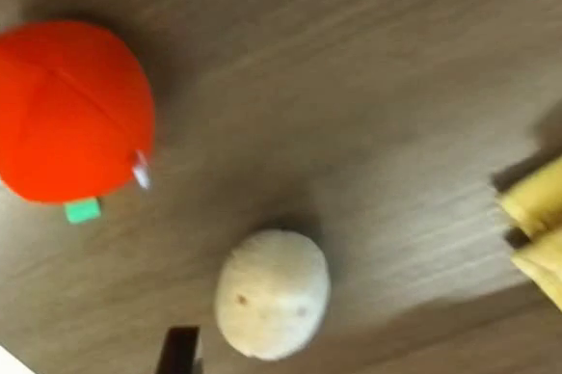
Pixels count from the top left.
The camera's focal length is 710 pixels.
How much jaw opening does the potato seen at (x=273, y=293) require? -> 42 millimetres
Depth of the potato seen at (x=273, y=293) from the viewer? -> 251 millimetres
